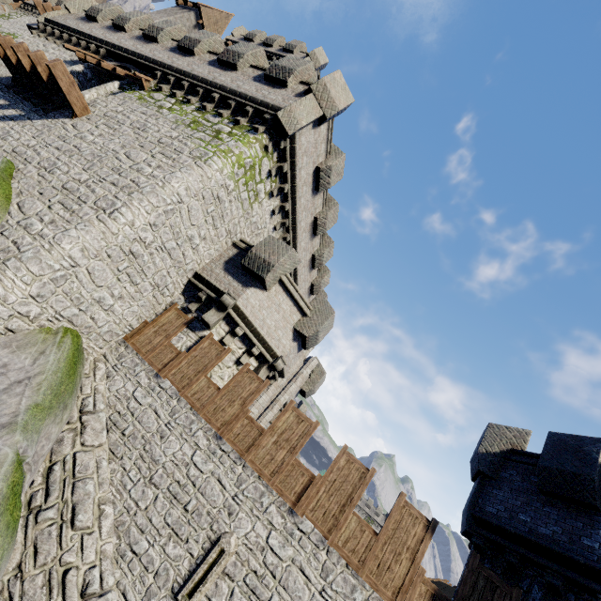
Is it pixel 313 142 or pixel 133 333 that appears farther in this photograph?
pixel 313 142

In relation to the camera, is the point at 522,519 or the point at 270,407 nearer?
the point at 522,519

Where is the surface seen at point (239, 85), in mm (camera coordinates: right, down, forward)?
(-2590, -9177, 12852)

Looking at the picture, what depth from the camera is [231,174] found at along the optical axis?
1104 centimetres

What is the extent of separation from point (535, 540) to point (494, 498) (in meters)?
1.59

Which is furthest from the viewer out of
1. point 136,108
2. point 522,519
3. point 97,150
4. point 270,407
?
point 270,407

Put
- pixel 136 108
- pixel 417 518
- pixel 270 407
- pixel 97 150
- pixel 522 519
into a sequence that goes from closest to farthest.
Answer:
pixel 417 518
pixel 522 519
pixel 97 150
pixel 136 108
pixel 270 407

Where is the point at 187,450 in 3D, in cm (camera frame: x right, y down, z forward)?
(-336, 445, 892)

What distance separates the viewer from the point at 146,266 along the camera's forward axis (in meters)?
10.2

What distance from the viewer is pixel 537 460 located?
945 centimetres

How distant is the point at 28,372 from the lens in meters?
7.71

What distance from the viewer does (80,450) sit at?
8695mm

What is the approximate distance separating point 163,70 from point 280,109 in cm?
699

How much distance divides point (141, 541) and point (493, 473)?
10737 mm

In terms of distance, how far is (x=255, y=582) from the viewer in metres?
7.27

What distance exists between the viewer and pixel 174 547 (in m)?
7.65

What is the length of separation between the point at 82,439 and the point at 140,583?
4071 mm

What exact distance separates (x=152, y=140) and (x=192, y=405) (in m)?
9.67

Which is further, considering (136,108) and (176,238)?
(136,108)

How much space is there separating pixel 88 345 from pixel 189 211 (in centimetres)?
561

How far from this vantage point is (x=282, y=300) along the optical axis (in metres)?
12.6

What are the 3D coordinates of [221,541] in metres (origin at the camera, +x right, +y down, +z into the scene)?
(-2.02, 6.13, 7.64)

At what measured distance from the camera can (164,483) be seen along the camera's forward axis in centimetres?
845
